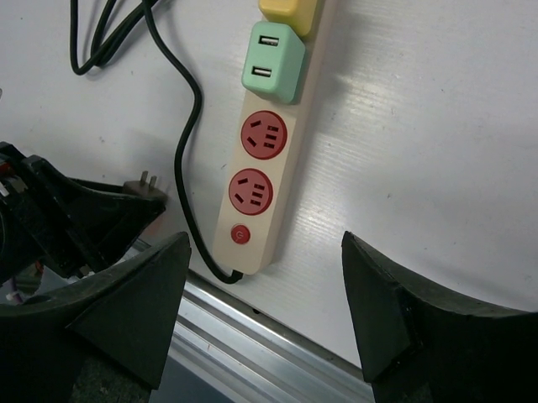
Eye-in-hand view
Do we move right or left to line up with the red button? -> left
Verify: TCP axis passes within 0.5 inches of the green adapter. Reply YES or NO. -> NO
Are the gripper fingertips closer than 10 inches to the beige power strip? Reply YES or NO. -> YES
